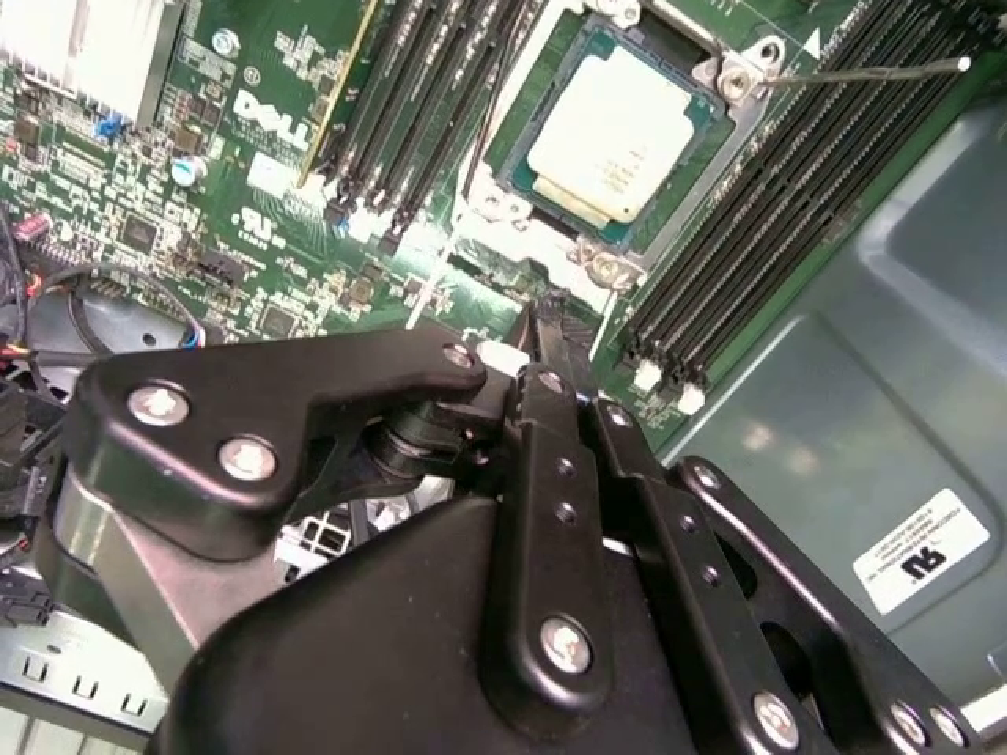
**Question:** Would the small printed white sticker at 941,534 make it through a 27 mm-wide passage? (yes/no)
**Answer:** yes

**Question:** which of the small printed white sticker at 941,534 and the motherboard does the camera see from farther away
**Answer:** motherboard

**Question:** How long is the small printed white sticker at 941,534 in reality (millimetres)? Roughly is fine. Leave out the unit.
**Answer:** 29

